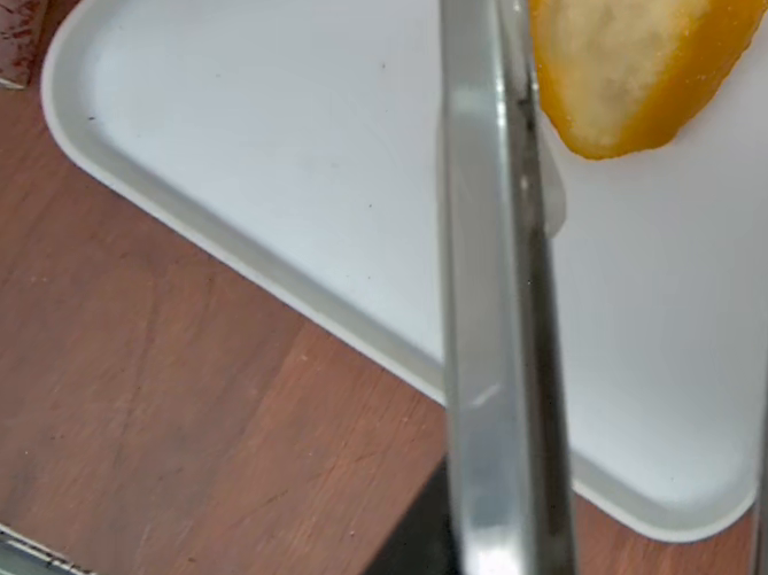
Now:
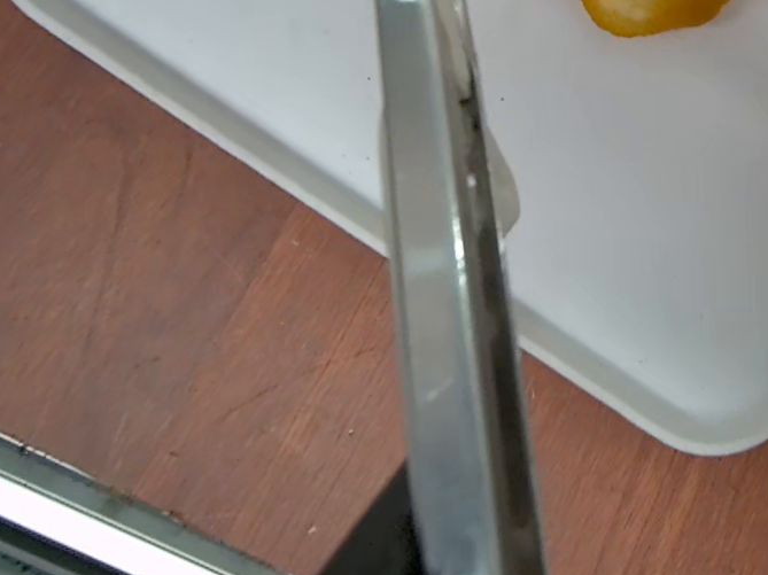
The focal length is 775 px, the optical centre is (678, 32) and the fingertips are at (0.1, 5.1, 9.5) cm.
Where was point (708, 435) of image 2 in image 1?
[680, 522]
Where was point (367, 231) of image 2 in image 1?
[370, 344]
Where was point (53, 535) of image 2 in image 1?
out of view
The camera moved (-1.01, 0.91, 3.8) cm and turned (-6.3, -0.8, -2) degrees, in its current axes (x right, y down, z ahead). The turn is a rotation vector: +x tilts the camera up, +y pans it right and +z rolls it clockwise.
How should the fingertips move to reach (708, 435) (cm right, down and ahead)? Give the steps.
Same point in image 1: (680, 522)
Lens distortion: small
Corrected for the turn = (680, 522) rotated by (6.3, 0.8, 2) degrees = (676, 410)
Parallax in x = 676 - 708 = -32 px
Pixels from centre = 676 - 678 = -2 px
Depth = (focal length * move right - pixels from centre * move ahead) / parallax = (775 * (-1.01) - (-2) * 3.8) / (-32) = (-782.75 - (-7.6)) / (-32) = -775.15 / (-32) = 24.2 cm
Right of the camera ≈ 1.0 cm
Down from the camera ≈ 11.8 cm
From the fingertips = (right, down, depth) - fingertips = (1.0, 11.8, 24.2) - (0.1, 5.1, 9.5) = (0.9, 6.7, 14.7) cm
Between the fingers? no
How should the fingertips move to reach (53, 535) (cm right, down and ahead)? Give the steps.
Same point in image 1: out of view, so can't triangulate
Depth by eye ≈ 20.4 cm
Right of the camera ≈ -16.5 cm
Down from the camera ≈ 12.4 cm
From the fingertips = (right, down, depth) - fingertips = (-16.5, 12.4, 20.4) - (0.1, 5.1, 9.5) = (-16.6, 7.3, 10.9) cm
Between the fingers? no
